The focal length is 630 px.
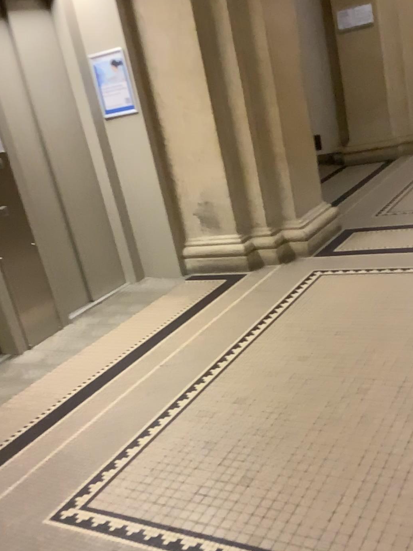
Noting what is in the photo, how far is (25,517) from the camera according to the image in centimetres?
239

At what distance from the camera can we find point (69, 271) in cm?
475

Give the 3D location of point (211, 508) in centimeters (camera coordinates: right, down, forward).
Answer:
(2, 82, 221)

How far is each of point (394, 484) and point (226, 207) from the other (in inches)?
118

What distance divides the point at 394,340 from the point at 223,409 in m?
0.95

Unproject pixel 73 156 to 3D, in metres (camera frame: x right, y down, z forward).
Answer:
(-1.00, -0.89, 4.80)

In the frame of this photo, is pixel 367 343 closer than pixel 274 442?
No

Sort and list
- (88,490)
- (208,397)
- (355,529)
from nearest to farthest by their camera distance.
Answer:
(355,529) → (88,490) → (208,397)

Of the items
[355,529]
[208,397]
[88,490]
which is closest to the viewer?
[355,529]

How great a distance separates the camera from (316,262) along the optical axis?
4.58m

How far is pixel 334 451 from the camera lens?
7.80 ft

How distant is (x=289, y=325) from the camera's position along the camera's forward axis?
142 inches

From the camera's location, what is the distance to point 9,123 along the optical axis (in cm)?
428

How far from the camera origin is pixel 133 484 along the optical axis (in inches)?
96.7

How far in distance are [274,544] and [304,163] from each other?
11.5ft

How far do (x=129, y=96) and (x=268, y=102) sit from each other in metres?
1.02

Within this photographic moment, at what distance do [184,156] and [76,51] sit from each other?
3.56 feet

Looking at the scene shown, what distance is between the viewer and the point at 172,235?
16.3 feet

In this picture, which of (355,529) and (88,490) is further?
(88,490)

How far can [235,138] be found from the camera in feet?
15.5

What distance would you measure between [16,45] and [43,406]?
253 cm

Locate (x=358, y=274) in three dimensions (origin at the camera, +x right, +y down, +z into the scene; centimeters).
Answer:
(101, -1, 418)

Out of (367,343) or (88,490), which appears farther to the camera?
(367,343)
